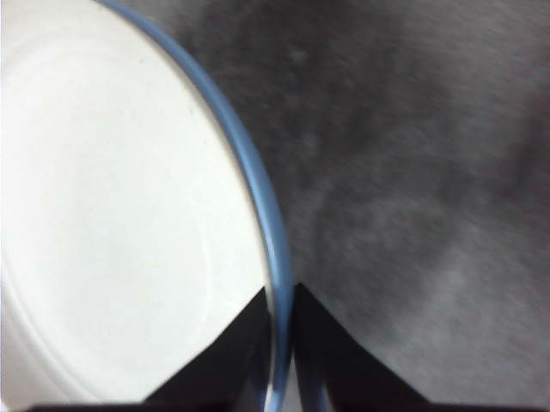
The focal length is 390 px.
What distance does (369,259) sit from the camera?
0.179 meters

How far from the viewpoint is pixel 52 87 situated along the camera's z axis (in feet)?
0.566

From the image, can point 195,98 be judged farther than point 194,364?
Yes

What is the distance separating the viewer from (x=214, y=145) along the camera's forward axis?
0.459ft

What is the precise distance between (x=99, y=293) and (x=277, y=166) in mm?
110

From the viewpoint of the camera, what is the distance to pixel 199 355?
8.1 centimetres

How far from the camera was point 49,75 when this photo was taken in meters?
0.170

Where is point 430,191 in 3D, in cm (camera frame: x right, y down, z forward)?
(6.2, -0.5, 16.3)

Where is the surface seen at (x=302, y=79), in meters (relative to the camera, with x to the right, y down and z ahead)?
(0.010, -0.062, 0.190)

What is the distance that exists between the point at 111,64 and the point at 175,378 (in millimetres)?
127

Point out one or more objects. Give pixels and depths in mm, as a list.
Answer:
- white plate [113,215]: 179 mm

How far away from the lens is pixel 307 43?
0.617 feet

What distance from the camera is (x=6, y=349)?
0.219 metres

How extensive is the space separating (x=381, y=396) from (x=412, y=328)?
0.370 ft

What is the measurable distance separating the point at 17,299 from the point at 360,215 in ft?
0.655

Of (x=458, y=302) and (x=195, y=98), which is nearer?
(x=195, y=98)

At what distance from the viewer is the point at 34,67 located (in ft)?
0.561

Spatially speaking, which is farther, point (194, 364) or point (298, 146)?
point (298, 146)
